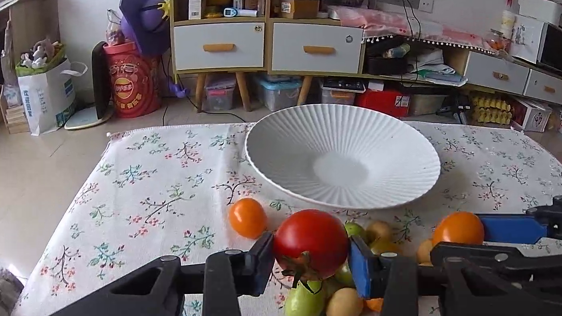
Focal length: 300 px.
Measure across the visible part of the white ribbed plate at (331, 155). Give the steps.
Real size ≈ 19.9 cm
Edges: (245, 145), (440, 168)
Size in the image = √((440 − 245)² + (168 − 145)²) = 196 px
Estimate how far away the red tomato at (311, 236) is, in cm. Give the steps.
Real size ≈ 3.5 cm
Edges: (311, 209), (311, 279)
Size in the image = 279 − 209 = 70 px
Depth = focal length × real size / size in the image = 300 × 3.5 / 70 = 15.0 cm
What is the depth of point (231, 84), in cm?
115.9
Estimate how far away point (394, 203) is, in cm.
23.4
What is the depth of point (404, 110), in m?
1.287
